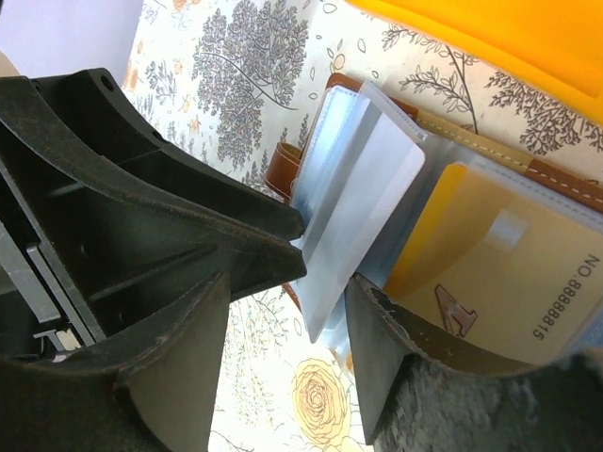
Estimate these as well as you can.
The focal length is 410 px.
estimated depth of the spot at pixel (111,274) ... 5.9 in
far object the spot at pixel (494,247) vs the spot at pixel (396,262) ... the spot at pixel (396,262)
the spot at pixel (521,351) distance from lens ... 4.3 in
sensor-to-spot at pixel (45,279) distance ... 5.5 in
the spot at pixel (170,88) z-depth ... 14.4 in
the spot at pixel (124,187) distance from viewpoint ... 5.4 in
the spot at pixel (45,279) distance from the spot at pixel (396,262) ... 4.8 in
